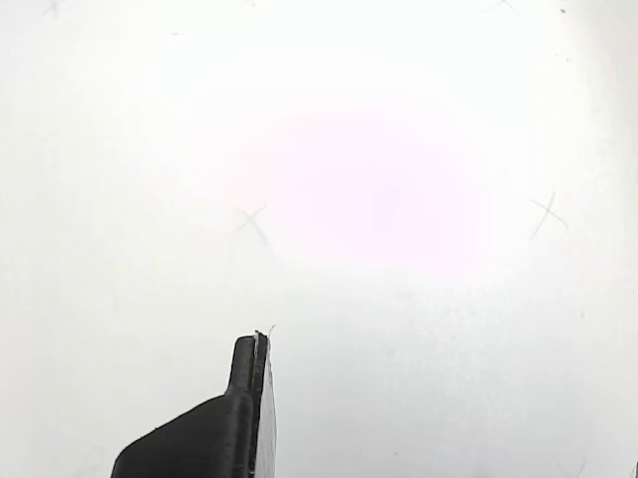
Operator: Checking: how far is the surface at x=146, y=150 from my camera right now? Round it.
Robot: 25 cm
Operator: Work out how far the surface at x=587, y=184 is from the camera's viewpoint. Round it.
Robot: 25 cm
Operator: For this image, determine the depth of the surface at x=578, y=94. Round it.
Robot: 26 cm
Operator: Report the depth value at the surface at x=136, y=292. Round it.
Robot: 23 cm
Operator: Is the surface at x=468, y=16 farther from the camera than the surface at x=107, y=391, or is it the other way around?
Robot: the surface at x=468, y=16
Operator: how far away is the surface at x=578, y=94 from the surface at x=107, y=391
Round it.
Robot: 21 cm
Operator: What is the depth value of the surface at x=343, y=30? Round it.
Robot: 27 cm
